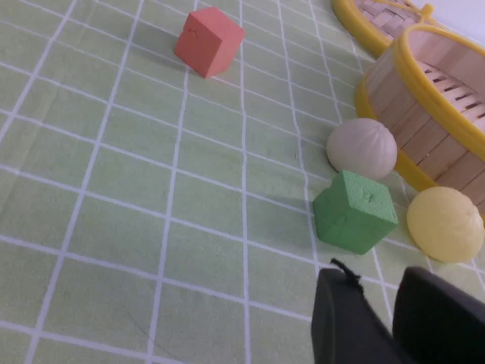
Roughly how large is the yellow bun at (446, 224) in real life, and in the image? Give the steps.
Real size ≈ 4.7 cm
Opposite edges: (421, 250), (471, 200)
Size in the image = sqrt((471 - 421)^2 + (250 - 200)^2) = 71 px
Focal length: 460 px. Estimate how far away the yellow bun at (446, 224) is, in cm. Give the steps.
Distance from the camera = focal length * real size / size in the image = 460 * 4.7 / 71 = 30.5 cm
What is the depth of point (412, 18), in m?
0.573
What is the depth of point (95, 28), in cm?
33.4
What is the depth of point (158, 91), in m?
0.317
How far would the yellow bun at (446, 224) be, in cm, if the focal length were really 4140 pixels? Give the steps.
Distance from the camera = focal length * real size / size in the image = 4140 * 4.7 / 71 = 274.1 cm
